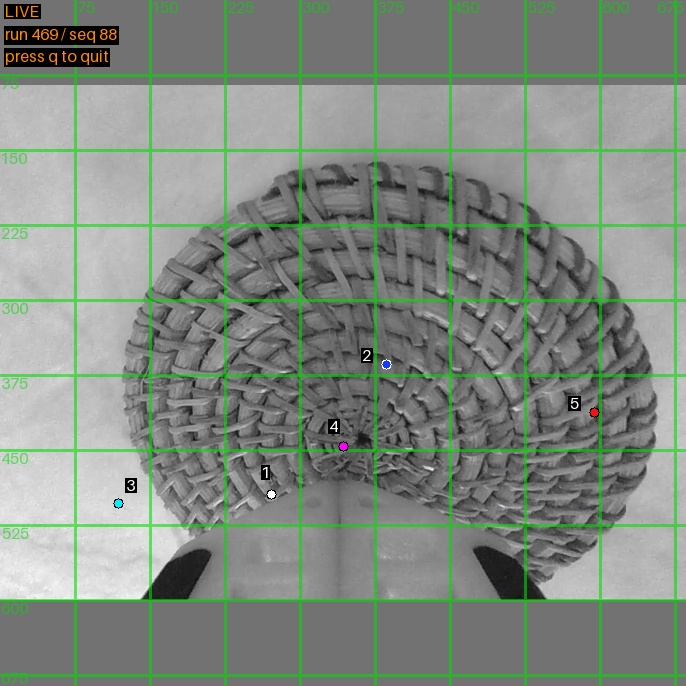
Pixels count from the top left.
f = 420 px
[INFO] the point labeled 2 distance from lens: 8 centimeters.
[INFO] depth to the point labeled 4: 9 centimeters.
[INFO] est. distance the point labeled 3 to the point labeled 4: 7 centimeters.
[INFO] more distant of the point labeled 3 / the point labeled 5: The point labeled 3.
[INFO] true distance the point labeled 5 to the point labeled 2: 4 centimeters.
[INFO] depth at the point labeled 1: 9 centimeters.
